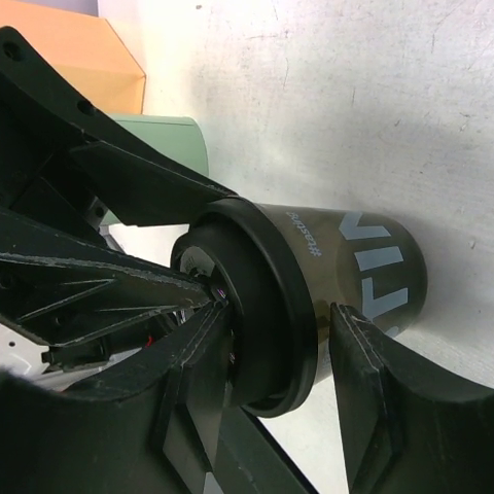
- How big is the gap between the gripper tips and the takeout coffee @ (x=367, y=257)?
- 4.3 cm
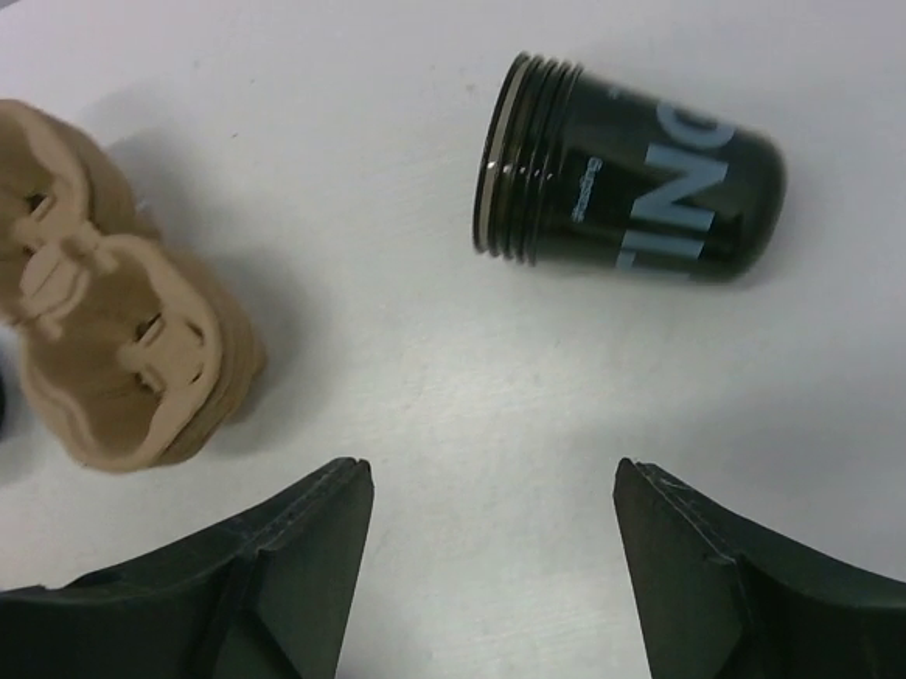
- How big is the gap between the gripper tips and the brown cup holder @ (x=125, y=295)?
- 26.5 cm
